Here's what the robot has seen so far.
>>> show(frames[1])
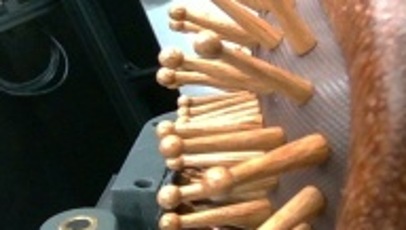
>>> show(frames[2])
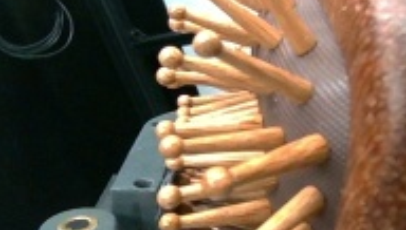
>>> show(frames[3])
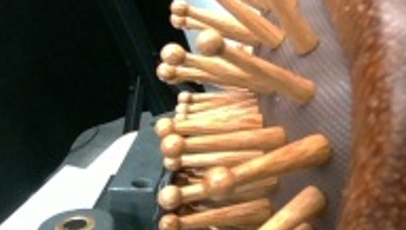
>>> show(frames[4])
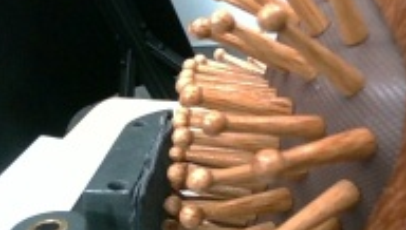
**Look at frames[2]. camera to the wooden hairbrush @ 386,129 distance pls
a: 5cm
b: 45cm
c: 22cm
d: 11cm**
a

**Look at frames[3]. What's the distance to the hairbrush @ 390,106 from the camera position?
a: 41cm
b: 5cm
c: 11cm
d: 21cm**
b

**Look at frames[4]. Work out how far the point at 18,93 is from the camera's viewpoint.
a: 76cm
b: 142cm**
b

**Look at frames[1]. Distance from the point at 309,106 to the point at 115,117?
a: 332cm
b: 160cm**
b

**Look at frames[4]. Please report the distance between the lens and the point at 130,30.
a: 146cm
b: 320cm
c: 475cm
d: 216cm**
a

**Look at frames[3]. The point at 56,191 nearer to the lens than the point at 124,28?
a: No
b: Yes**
b

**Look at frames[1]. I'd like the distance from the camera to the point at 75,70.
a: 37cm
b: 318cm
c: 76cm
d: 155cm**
d

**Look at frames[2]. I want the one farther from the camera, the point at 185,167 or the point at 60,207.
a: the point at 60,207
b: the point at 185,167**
a

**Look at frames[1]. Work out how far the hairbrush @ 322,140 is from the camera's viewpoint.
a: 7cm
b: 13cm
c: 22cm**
a

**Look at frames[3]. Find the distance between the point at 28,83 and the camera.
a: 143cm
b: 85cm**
a

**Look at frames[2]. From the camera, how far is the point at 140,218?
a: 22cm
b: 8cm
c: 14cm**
b

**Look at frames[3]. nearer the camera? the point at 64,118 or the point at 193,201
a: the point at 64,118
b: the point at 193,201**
b

